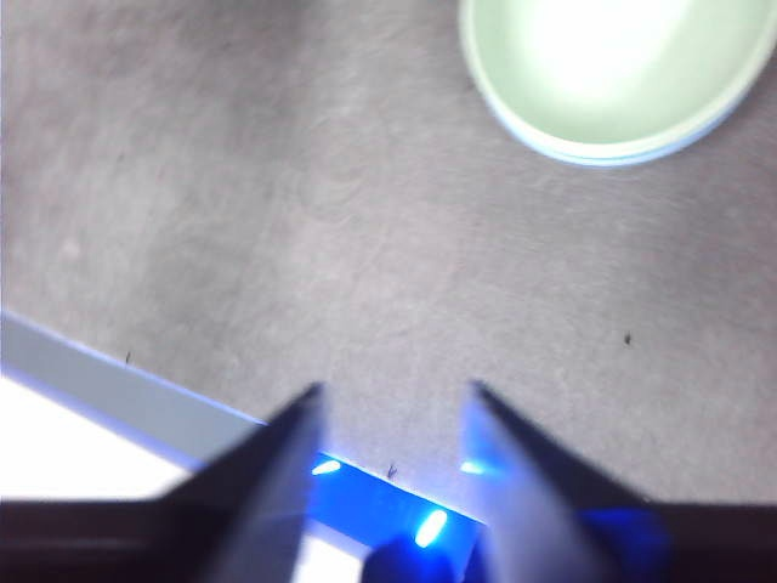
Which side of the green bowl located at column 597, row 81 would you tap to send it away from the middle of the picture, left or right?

left

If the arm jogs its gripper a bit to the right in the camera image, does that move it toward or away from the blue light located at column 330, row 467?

away from

